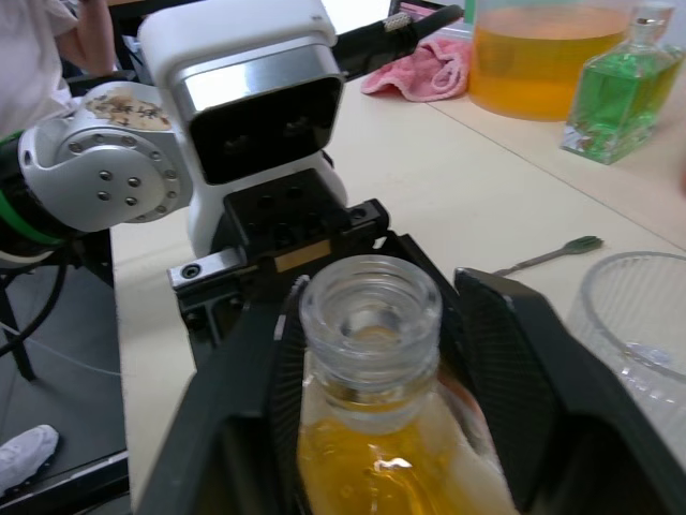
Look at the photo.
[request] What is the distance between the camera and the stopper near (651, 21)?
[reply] 36.2cm.
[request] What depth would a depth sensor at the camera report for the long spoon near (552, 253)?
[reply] 31.5cm.
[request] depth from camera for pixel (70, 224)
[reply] 20.6cm.
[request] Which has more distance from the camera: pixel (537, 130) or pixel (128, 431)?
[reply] Pixel (537, 130).
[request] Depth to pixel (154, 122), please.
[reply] 19.3cm.
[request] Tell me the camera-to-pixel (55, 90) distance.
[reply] 89.3cm.
